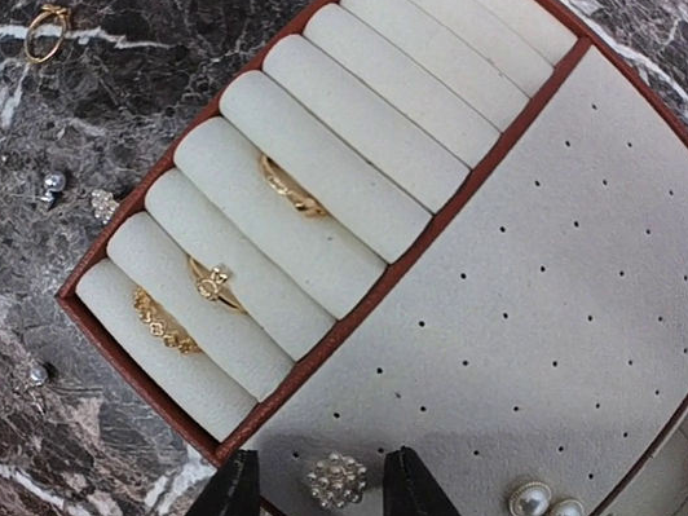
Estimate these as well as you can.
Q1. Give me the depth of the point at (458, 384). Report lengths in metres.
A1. Approximately 0.099 metres.

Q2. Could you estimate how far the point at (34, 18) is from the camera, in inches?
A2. Maybe 5.0 inches.

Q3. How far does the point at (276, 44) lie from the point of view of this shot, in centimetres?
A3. About 9.9 centimetres from the camera.

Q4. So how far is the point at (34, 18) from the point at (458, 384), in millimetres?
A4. roughly 195 millimetres

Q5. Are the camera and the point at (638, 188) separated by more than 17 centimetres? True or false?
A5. false

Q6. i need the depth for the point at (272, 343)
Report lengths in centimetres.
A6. Depth: 10.3 centimetres.

